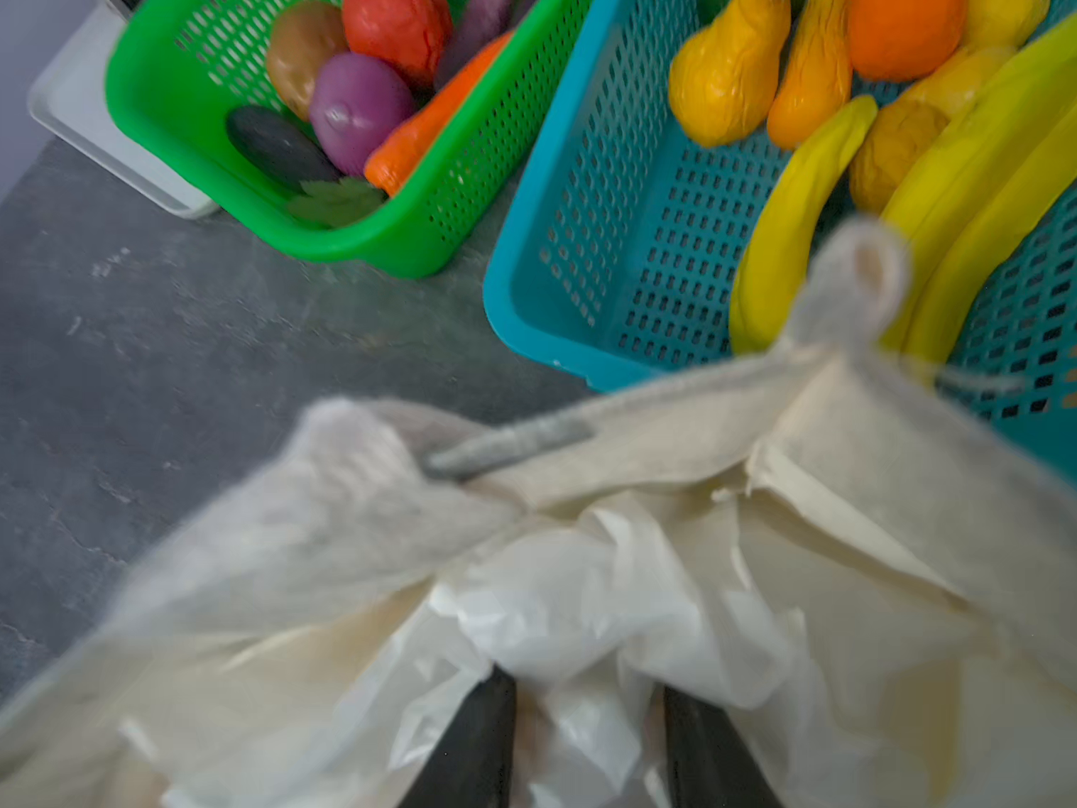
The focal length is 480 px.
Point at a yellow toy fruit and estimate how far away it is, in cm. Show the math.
Location: (726, 66)
Edges: (674, 57), (777, 80)
Size in the image = sqrt((777 - 674)**2 + (80 - 57)**2) = 106 px
Physical size ~ 6.4 cm
Distance = focal length * physical size / size in the image = 480 * 6.4 / 106 = 29.0 cm
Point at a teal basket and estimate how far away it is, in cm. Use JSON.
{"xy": [632, 220], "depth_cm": 31.9}
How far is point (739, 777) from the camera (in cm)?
6.3
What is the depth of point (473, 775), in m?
0.064
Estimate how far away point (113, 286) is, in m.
0.400
